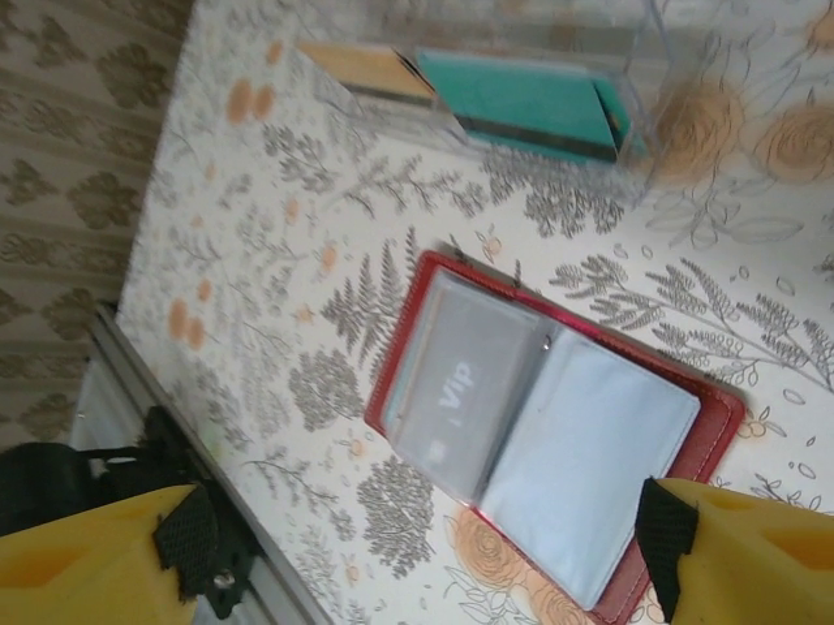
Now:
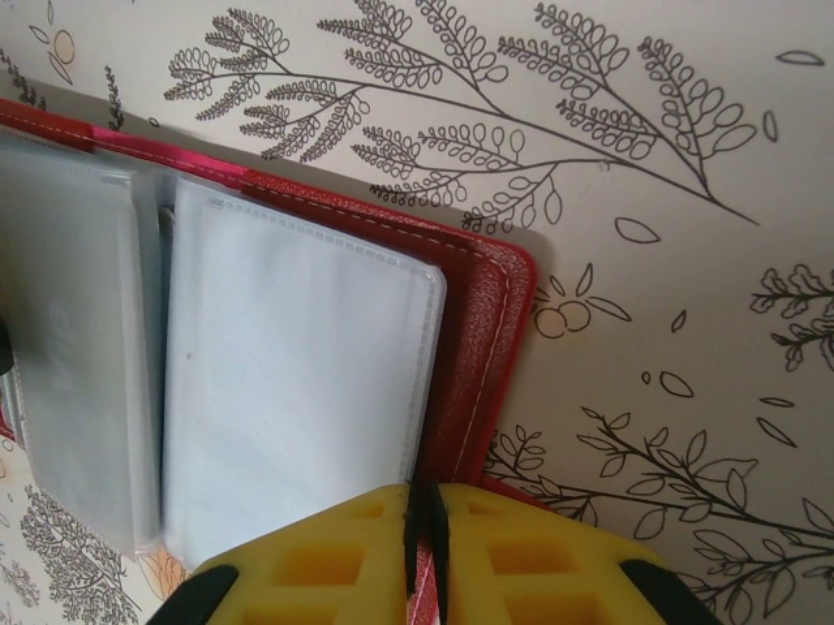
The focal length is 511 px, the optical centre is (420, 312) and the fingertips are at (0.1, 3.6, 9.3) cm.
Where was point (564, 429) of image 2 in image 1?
[744, 483]
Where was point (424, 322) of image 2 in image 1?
[686, 421]
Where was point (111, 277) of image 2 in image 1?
[506, 361]
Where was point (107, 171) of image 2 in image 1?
[521, 314]
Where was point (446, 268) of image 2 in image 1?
[701, 399]
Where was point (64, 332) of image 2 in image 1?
[463, 379]
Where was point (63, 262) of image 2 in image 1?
[477, 348]
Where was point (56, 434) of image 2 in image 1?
[433, 433]
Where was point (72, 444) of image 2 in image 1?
[442, 436]
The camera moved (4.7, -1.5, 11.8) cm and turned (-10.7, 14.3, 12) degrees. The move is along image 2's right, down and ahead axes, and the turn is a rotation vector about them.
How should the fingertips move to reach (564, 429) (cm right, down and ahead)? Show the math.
Match in image 1: (744, 483)
Lens distortion: small
Corrected for the turn = (744, 483) rotated by (10.7, -14.3, -12) degrees = (595, 321)
Shift in y = 321 - 429 = -108 px
Pixels from centre = 321 - 312 = 9 px
Depth = (focal length * move down - pixels from centre * move ahead) / shift = (511 * (-1.5) - 9 * 11.8) / (-108) = (-766.5 - 106.2) / (-108) = -872.7 / (-108) = 8.1 cm
Right of the camera = (x - centre x) * depth / focal length = (564 - 420) * 8.1 / 511 = 2.3 cm
Down from the camera = (y - centre y) * depth / focal length = (429 - 312) * 8.1 / 511 = 1.9 cm
From the fingertips = (right, down, depth) - fingertips = (2.3, 1.9, 8.1) - (0.1, 3.6, 9.3) = (2.2, -1.7, -1.2) cm
Would the fingertips close on that exact spot? no
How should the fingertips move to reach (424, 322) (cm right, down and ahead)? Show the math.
Match in image 1: (686, 421)
Lens distortion: small
Corrected for the turn = (686, 421) rotated by (10.7, -14.3, -12) degrees = (543, 280)
Shift in x = 543 - 424 = 119 px
Pixels from centre = 543 - 420 = 123 px
Depth = (focal length * move right - pixels from centre * move ahead) / shift = (511 * 4.7 - 123 * 11.8) / 119 = (2401.7 - 1451.4) / 119 = 950.3 / 119 = 8.0 cm
Right of the camera = (x - centre x) * depth / focal length = (424 - 420) * 8.0 / 511 = 0.1 cm
Down from the camera = (y - centre y) * depth / focal length = (322 - 312) * 8.0 / 511 = 0.2 cm
From the fingertips = (right, down, depth) - fingertips = (0.1, 0.2, 8.0) - (0.1, 3.6, 9.3) = (0.0, -3.4, -1.3) cm
Would the fingertips close on that exact spot? no
